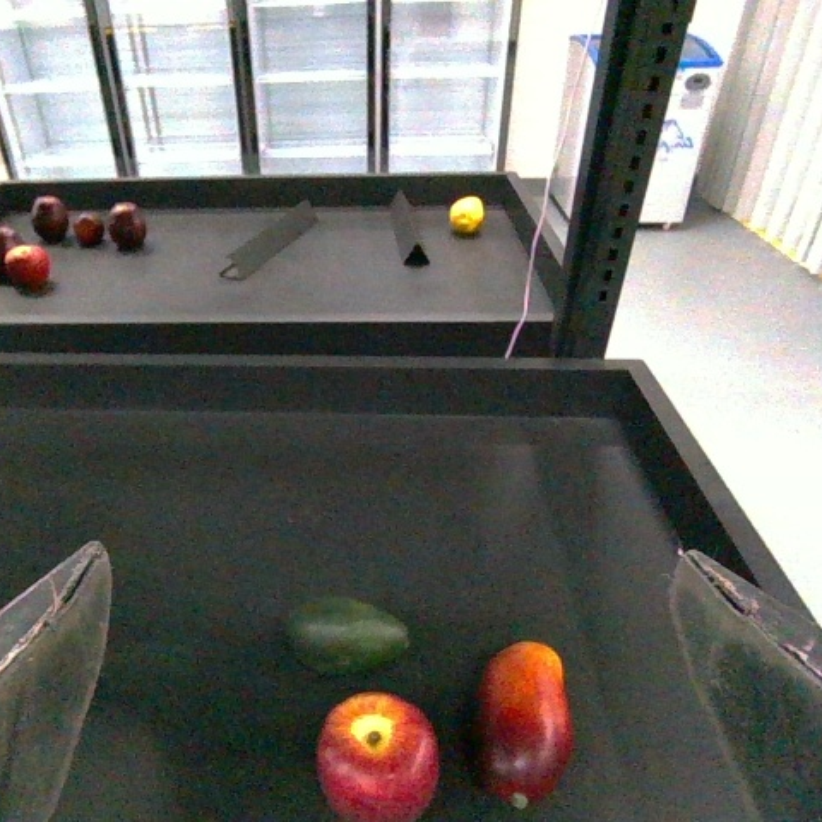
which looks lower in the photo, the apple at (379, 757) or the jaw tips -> In the photo, the apple at (379, 757) appears lower than the jaw tips.
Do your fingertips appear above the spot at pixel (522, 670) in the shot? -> Yes.
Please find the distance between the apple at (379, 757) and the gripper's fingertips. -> The distance from the fingertips to the apple at (379, 757) is 14.8 in.
